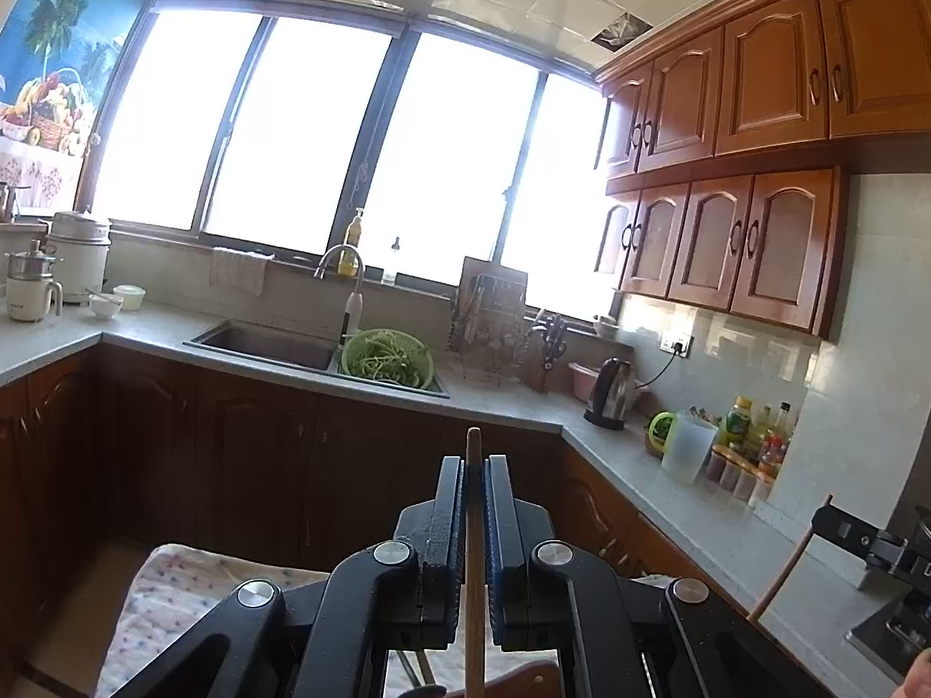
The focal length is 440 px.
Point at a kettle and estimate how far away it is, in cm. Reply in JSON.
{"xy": [610, 392], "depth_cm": 138.2}
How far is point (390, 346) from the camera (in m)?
1.45
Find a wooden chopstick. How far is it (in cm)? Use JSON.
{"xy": [473, 661], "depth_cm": 9.9}
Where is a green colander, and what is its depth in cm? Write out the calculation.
Pixel: (387, 359)
Endpoints: (343, 348), (434, 364)
Span in pixels = √((434 - 343)² + (364 - 348)²) = 92 px
True span ≈ 30.3 cm
Distance from the camera = focal length · true span / span in pixels = 440 · 30.3 / 92 = 144.9 cm
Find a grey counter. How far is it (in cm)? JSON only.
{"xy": [162, 329], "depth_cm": 112.4}
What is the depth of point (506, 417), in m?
1.26
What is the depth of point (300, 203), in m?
1.69
